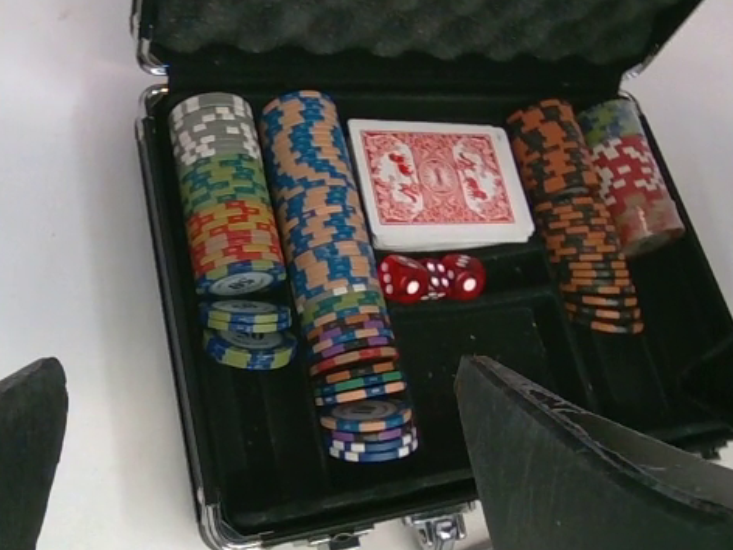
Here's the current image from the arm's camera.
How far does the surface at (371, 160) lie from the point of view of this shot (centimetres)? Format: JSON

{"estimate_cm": 33.8}

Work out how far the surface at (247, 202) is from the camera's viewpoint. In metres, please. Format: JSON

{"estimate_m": 0.281}

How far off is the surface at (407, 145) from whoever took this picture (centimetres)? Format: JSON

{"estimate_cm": 35.1}

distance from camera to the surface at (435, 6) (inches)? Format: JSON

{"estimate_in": 13.3}

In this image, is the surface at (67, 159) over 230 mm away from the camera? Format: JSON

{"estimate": true}

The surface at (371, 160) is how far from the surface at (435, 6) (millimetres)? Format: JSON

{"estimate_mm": 80}

